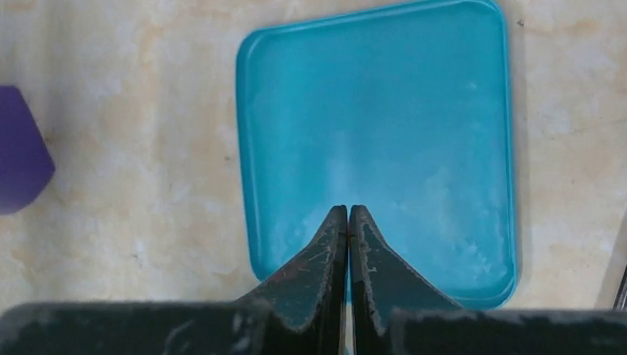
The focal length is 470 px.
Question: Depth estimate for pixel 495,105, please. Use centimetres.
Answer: approx. 25.8 centimetres

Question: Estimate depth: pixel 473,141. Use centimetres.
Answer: approx. 26.6 centimetres

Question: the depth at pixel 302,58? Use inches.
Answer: approx. 12.5 inches

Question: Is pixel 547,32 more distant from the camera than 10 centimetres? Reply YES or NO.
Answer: YES

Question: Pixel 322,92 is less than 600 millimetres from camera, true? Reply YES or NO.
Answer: YES

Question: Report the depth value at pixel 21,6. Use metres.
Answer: approx. 0.467 metres

